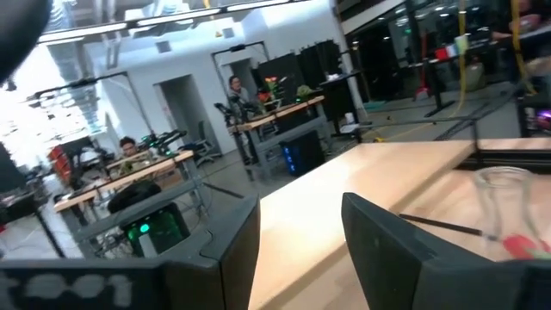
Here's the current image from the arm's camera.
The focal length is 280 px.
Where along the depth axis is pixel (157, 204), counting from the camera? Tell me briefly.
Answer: Roughly 2.67 m.
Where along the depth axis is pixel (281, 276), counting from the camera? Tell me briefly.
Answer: Roughly 0.23 m.
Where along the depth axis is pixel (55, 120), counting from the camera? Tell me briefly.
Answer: Roughly 3.00 m.
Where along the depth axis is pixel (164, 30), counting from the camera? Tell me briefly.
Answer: Roughly 4.17 m.
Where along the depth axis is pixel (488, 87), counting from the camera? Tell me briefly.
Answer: Roughly 3.69 m.
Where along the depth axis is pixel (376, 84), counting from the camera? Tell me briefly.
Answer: Roughly 4.77 m.
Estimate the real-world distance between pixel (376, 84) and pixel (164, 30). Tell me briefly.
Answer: Around 3.52 m, point to point.
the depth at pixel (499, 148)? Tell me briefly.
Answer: Close to 0.63 m.
